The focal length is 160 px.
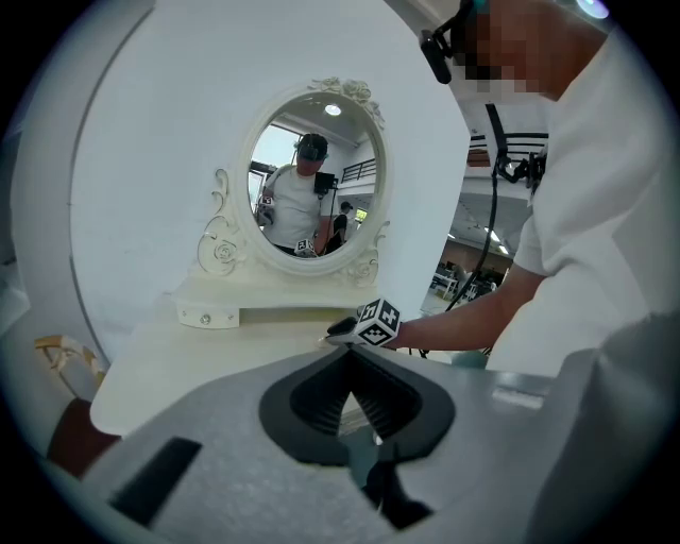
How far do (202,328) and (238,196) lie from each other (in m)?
0.377

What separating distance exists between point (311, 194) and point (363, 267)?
35.1 cm

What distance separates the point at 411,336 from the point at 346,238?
17.04 inches

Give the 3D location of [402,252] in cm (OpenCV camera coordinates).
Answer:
(29.7, -9.5, 78.4)

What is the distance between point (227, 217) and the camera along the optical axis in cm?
38.0

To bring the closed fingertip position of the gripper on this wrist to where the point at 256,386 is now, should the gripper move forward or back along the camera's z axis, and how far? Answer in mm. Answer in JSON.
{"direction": "back", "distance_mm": 53}

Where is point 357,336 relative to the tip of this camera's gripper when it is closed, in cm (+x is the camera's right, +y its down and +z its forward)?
(2.1, 8.2, 20.9)

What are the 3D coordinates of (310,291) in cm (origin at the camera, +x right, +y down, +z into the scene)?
(-11.9, 7.5, 57.1)

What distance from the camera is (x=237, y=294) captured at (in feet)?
1.301

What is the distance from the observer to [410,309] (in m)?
1.060

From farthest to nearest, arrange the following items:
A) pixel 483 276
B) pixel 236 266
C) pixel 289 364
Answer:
pixel 483 276 → pixel 236 266 → pixel 289 364

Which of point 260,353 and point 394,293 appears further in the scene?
point 394,293

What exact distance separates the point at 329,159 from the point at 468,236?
221.02 inches

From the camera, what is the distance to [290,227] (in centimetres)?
52.7

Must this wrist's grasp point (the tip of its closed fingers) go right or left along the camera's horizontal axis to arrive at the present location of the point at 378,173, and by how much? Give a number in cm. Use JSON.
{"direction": "right", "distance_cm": 13.2}

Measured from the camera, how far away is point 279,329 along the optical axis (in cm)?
45.7

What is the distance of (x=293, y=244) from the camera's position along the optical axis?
540 millimetres

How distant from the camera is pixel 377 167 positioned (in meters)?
0.567

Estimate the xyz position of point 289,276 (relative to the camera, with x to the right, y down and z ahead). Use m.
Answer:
(-0.186, 0.020, 0.534)

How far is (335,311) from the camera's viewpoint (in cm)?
63.4

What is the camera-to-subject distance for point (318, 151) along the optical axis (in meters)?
0.478

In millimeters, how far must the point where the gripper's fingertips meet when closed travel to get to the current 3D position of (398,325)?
239

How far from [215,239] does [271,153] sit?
30.9 cm

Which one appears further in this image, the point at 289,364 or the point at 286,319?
the point at 286,319

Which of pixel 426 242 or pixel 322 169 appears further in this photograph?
pixel 426 242

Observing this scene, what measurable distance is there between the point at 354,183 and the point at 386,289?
53.0 cm

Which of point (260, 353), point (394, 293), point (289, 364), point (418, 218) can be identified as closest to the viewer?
point (289, 364)
